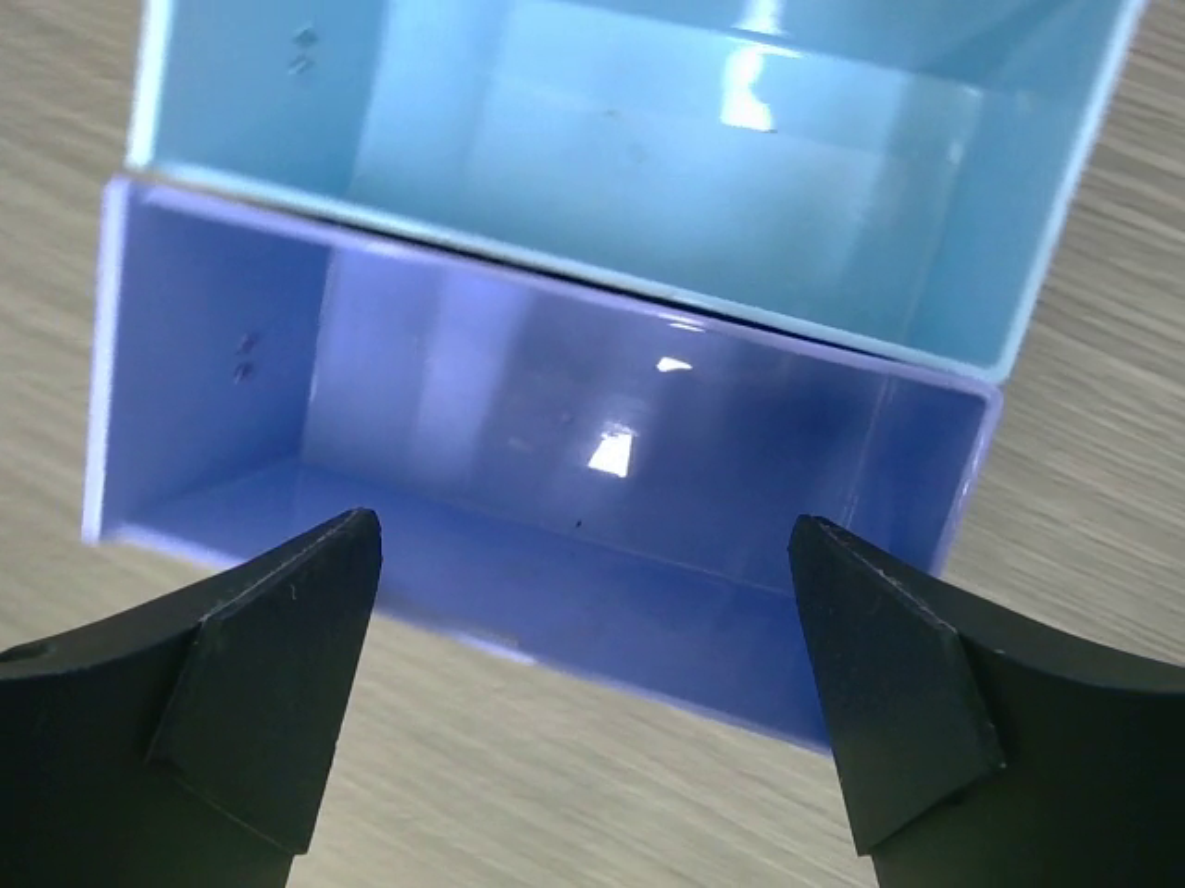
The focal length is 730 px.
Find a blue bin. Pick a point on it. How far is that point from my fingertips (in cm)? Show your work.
Where the fingertips would meet: at (581, 530), depth ≈ 14.9 cm
Blue bin: at (834, 171), depth ≈ 18.5 cm
Forward = object depth - fingertip depth = 18.5 - 14.9 = 3.6 cm
Right of the fingertips ≈ 6.4 cm
Down from the fingertips ≈ -8.8 cm
Distance = √(forward² + right² + down²) = √(3.6² + 6.4² + (-8.8)²) = 11.5 cm
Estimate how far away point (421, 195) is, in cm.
20.3
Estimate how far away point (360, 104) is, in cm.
19.8
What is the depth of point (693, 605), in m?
0.180
